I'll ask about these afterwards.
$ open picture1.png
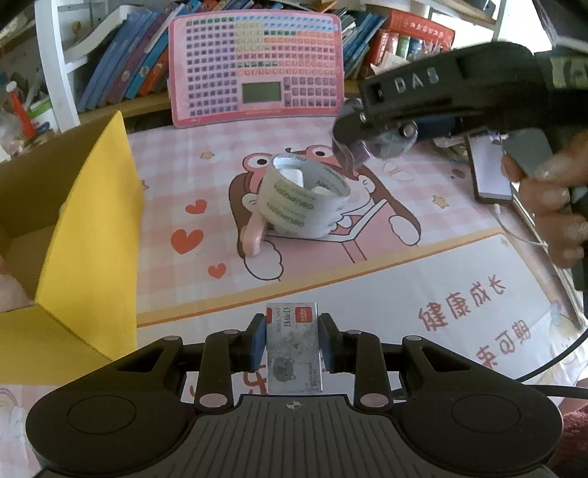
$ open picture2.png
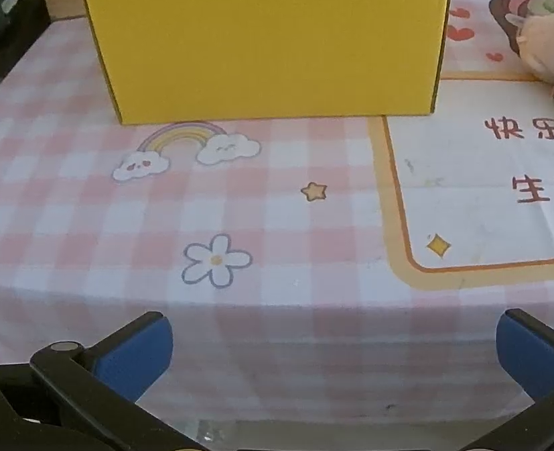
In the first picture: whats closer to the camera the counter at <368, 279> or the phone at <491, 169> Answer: Of the counter at <368, 279> and the phone at <491, 169>, the lower depth value goes to the counter.
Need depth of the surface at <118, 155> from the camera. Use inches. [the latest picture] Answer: The z-distance from the camera to the surface at <118, 155> is 13.9 inches.
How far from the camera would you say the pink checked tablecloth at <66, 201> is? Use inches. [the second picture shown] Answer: The picture puts the pink checked tablecloth at <66, 201> at a depth of 12.8 inches.
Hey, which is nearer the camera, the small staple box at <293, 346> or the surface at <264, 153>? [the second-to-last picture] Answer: The small staple box at <293, 346> and the surface at <264, 153> differ in depth, and the closer of them is the small staple box at <293, 346>.
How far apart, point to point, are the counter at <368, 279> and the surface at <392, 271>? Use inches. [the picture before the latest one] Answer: The counter at <368, 279> and the surface at <392, 271> are 1.2 inches apart.
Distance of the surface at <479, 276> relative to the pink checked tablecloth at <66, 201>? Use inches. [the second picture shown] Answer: The vector from the pink checked tablecloth at <66, 201> to the surface at <479, 276> has a length of 10.7 inches.
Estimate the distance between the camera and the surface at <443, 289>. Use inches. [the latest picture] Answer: Along the camera's viewing axis, the surface at <443, 289> is 10.2 inches out.
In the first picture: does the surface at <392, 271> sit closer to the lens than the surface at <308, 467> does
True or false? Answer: false
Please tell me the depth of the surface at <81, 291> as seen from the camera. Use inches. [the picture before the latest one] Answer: The camera sees the surface at <81, 291> at a depth of 4.7 inches.
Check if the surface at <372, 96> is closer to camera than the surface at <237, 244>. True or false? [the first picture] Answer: true
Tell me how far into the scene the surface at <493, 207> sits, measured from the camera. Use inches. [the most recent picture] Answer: The z-distance from the camera to the surface at <493, 207> is 11.6 inches.
